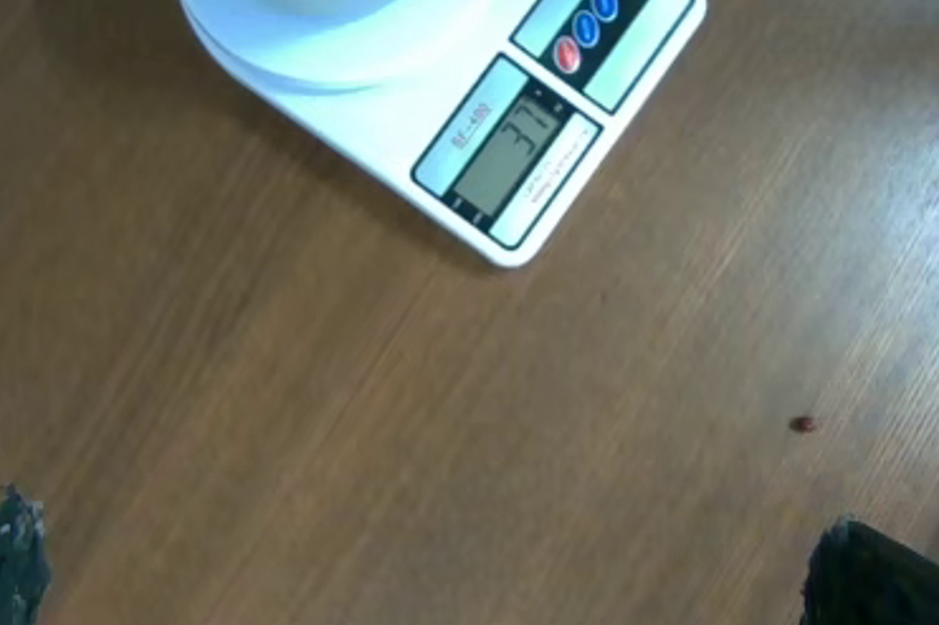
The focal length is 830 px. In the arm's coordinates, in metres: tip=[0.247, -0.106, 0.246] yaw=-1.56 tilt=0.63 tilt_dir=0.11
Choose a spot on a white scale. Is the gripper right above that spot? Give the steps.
White scale: pixel (474, 89)
Spot straight below the gripper: (478, 452)
Gap right in the picture ≈ -0.001 m
Gap up in the picture ≈ 0.152 m
Picture right, in the arm's axes = (cos(yaw), sin(yaw)) = (cos(-1.56), sin(-1.56)) = (0.011, -1.000)
Picture up, in the arm's axes = (-sin(yaw), cos(yaw)) = (1.000, 0.011)
Move = gap right * picture right + gap up * picture up = -0.001 * (0.011, -1.000) + 0.152 * (1.000, 0.011) = (0.152, 0.003) m
Goal = tip + move = (0.247, -0.106) + (0.152, 0.003) = (0.399, -0.103) m
Distance to move = sqrt(0.152^2 + 0.003^2) = 0.152 m
Lined up (within 0.02 m)? 0.152 >= 0.02, so no
